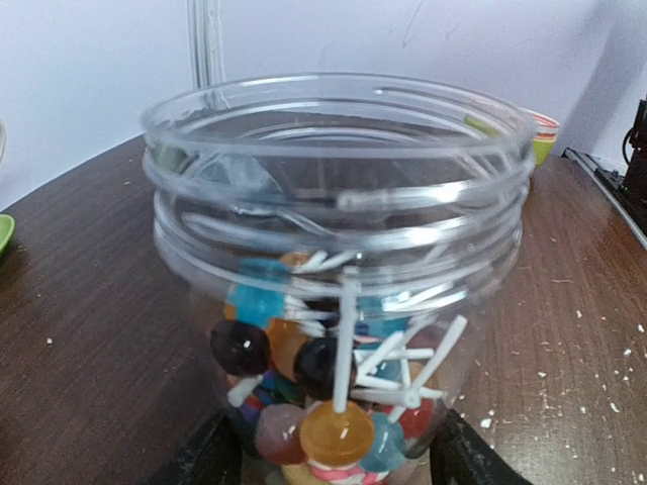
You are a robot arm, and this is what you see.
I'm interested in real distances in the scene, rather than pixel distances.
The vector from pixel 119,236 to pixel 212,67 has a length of 21 inches.
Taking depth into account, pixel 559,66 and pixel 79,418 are 28 inches apart.
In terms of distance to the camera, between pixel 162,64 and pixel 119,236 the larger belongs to pixel 162,64.
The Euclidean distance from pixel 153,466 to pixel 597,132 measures 28 inches.
